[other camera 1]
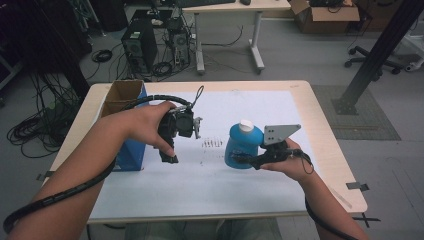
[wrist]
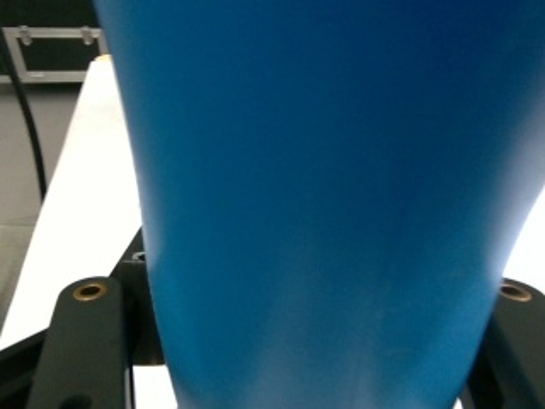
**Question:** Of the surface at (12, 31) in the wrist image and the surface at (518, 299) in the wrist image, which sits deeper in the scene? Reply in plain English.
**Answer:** It would be the surface at (12, 31) in the wrist image.

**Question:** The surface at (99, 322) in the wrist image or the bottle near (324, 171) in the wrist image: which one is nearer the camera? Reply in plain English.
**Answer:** The bottle near (324, 171) in the wrist image is the nearer one.

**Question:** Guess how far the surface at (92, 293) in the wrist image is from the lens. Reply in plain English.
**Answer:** It's roughly 7.5 centimetres from the lens.

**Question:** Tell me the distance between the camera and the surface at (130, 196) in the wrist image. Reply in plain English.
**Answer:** I'd estimate 29.4 centimetres.

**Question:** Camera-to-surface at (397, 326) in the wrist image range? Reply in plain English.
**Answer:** About 5.5 centimetres.

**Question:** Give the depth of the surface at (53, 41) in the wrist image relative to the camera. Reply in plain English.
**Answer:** The surface at (53, 41) in the wrist image sits about 158.2 centimetres away.

